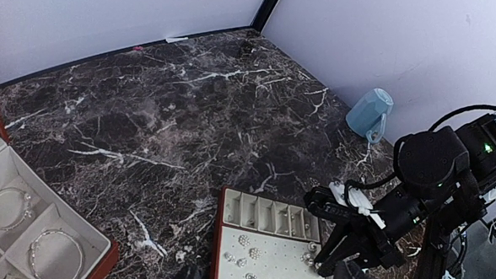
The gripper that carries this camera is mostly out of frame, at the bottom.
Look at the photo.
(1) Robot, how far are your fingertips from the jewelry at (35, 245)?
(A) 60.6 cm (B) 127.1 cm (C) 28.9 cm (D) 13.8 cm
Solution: C
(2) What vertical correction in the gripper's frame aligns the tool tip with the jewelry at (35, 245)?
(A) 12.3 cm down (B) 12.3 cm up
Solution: A
